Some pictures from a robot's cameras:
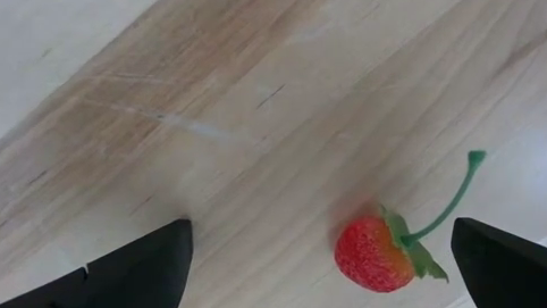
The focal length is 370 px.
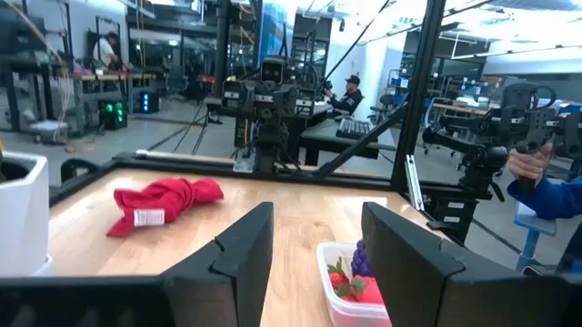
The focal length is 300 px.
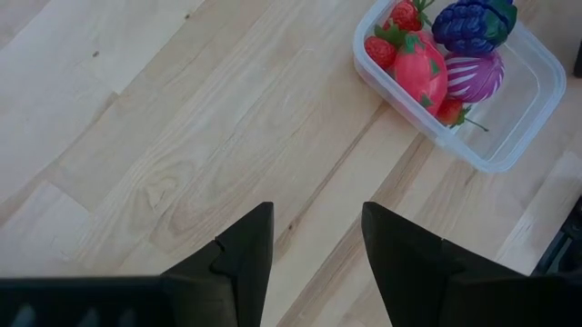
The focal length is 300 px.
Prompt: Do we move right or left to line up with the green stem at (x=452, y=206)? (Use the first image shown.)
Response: Right, I think.

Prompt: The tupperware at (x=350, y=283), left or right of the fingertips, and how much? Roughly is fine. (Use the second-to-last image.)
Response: Approximately 6 centimetres to the right.

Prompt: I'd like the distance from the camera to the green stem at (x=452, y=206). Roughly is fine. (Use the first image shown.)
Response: About 12 centimetres from the camera.

